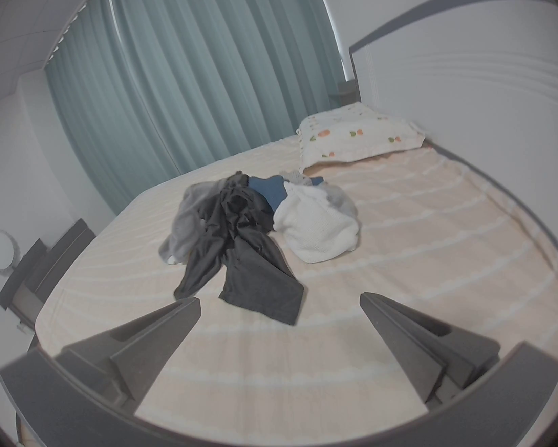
<question>What's the straight distance from the surface at (325, 188) over to the surface at (230, 310)? Answer in a sentence.</question>
<answer>Going straight from the surface at (325, 188) to the surface at (230, 310) covers 30.4 centimetres.</answer>
<question>What's the depth to the surface at (165, 207)? Answer in a sentence.</question>
<answer>The camera is separated from the surface at (165, 207) by 80.4 centimetres.</answer>
<question>In this image, is the surface at (345, 285) over 10 centimetres away from the camera?</question>
<answer>yes</answer>
<question>what is distance of the surface at (263, 194) to the camera
Answer in a sentence.</question>
<answer>Measured from the camera, the surface at (263, 194) is 40.0 centimetres away.</answer>
<question>Which one's further back, the surface at (325, 188) or the surface at (230, 310)? Answer in a sentence.</question>
<answer>When the surface at (325, 188) and the surface at (230, 310) are compared by camera distance, the farther is the surface at (325, 188).</answer>
<question>Quick one: depth of the surface at (185, 86)? Answer in a sentence.</question>
<answer>From the viewpoint of this photo, the surface at (185, 86) is 109.7 centimetres away.</answer>
<question>So is the surface at (222, 65) further from the camera than 50 centimetres, would you say?</question>
<answer>yes</answer>
